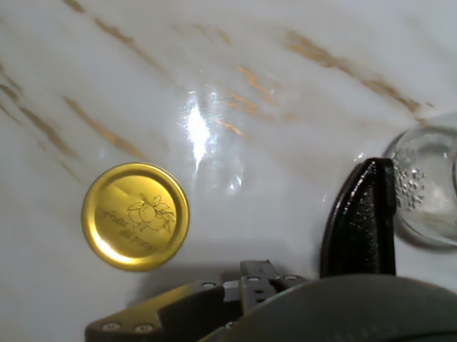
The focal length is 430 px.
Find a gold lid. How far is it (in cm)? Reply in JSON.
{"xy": [135, 210], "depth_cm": 28.3}
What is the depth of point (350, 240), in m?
0.277
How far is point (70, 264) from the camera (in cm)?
29.1
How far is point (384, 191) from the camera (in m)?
0.270
